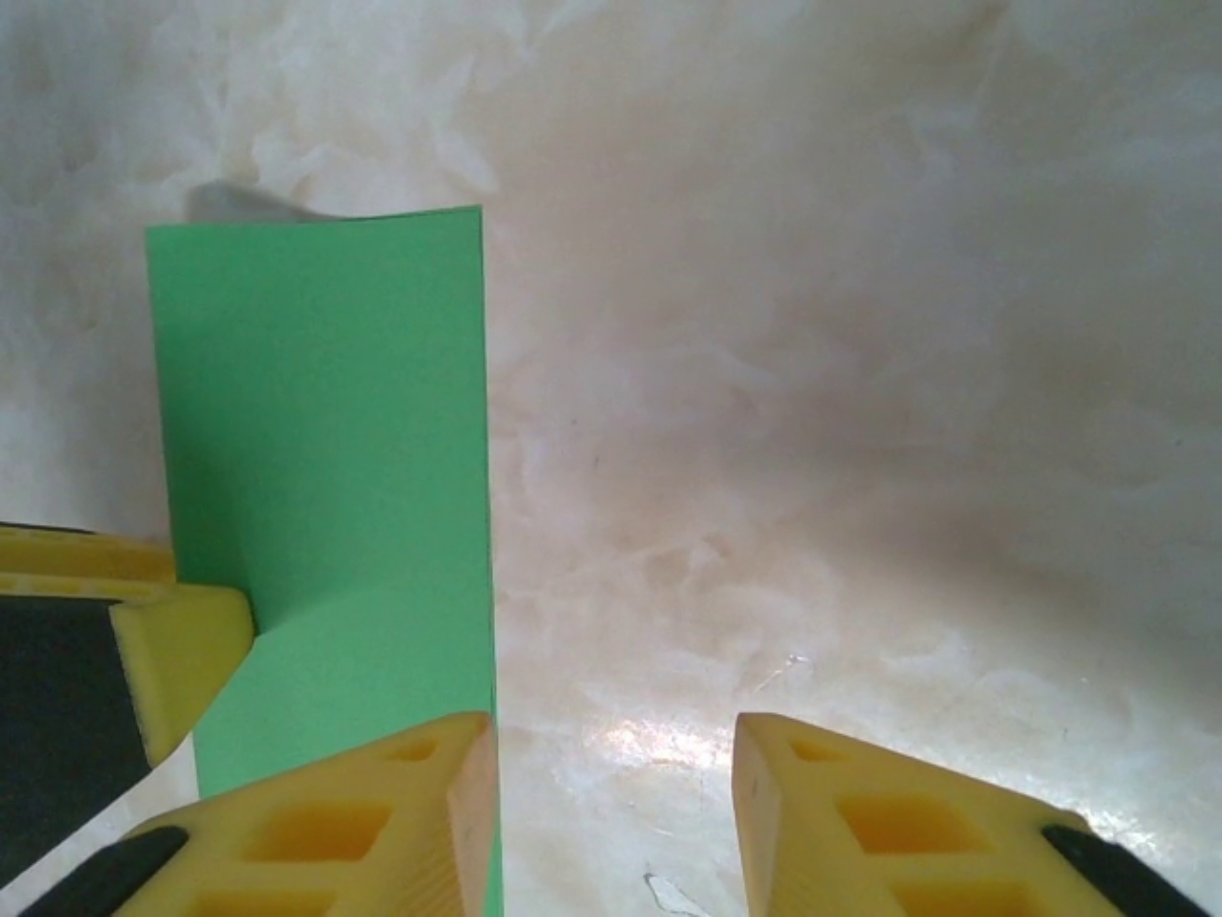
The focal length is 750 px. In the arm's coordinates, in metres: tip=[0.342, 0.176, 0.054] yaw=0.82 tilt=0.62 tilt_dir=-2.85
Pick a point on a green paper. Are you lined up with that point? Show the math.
Green paper: at (319, 344)
Where the gripper would land if it went straight down: (746, 637)
Error right in the picture: about -0.104 m
Error up in the picture: about 0.050 m
Picture right, in the arm's axes = (cos(yaw), sin(yaw)) = (cos(0.82), sin(0.82)) = (0.682, 0.731)
Picture up, in the arm's axes = (-sin(yaw), cos(yaw)) = (-0.731, 0.682)
Move = error right * picture right + error up * picture up = -0.104 * (0.682, 0.731) + 0.050 * (-0.731, 0.682) = (-0.107, -0.042) m
Target = tip + move = (0.342, 0.176) + (-0.107, -0.042) = (0.235, 0.134) m
Distance to move = sqrt((-0.107)^2 + (-0.042)^2) = 0.115 m
Lined up (within 0.02 m)? 0.115 >= 0.02, so no
